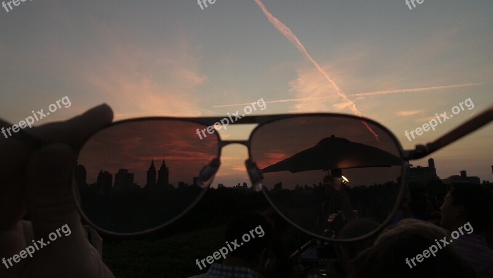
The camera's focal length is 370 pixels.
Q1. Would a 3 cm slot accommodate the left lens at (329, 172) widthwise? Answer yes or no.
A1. No

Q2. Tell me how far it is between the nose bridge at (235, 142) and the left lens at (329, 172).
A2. About 4.0 cm apart.

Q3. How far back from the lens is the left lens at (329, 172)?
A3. Depth: 14.9 cm.

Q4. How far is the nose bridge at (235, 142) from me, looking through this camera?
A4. Somewhere near 14.2 cm.

